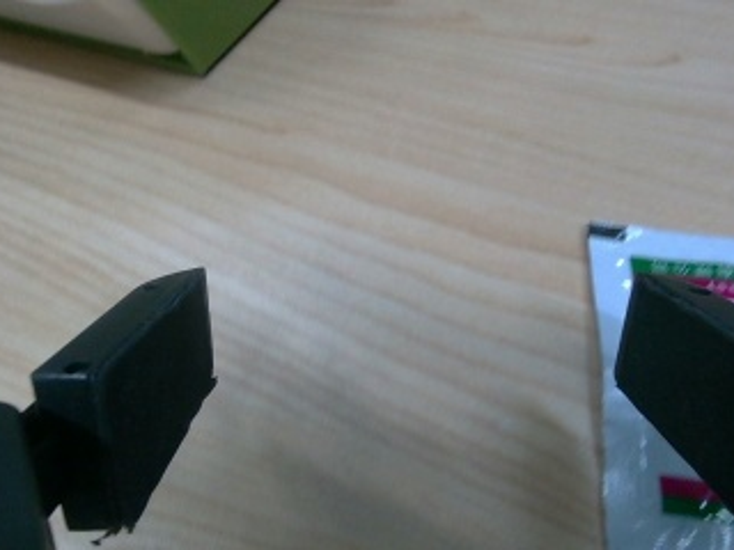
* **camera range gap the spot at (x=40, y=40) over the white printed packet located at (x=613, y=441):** 99mm
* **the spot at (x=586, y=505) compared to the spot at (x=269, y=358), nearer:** the spot at (x=586, y=505)
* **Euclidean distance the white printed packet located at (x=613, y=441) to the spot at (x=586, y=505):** 16mm
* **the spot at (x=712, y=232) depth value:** 142mm
